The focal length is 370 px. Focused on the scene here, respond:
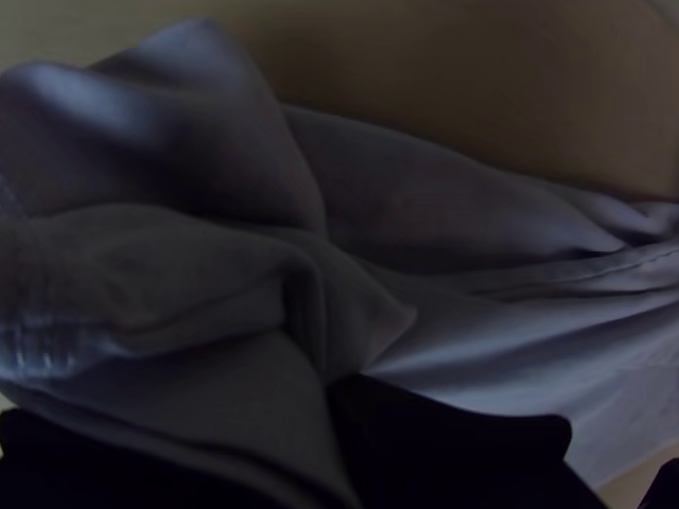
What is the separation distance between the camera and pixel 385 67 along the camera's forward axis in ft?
0.448

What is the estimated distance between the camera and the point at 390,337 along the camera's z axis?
0.367ft

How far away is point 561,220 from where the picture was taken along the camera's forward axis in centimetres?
13.4

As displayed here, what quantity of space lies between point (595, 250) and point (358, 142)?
0.122m

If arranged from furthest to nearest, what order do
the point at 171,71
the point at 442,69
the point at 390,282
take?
the point at 442,69 > the point at 390,282 > the point at 171,71

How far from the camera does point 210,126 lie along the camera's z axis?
0.088 m

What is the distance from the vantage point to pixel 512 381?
138 mm

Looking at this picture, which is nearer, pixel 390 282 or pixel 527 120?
pixel 390 282

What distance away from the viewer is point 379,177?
0.118 metres

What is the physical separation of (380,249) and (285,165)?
0.044 metres

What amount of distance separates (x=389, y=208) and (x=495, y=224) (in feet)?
0.142

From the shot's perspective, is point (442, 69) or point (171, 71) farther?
point (442, 69)

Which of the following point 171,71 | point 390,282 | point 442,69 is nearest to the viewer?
point 171,71

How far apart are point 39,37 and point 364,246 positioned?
179 millimetres

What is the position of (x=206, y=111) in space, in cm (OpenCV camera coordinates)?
(-3.4, -3.8, 8.7)

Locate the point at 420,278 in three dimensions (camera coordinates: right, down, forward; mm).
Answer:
(28, 8, 126)

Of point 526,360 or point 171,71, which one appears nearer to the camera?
point 171,71

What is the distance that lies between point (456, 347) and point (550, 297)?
2.03 inches

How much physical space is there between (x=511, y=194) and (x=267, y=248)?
0.095 m

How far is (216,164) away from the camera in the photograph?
91mm

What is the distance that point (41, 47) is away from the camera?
0.107 metres

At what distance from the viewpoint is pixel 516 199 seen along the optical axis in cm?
12.8

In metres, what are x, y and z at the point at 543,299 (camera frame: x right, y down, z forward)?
(0.087, 0.018, 0.137)
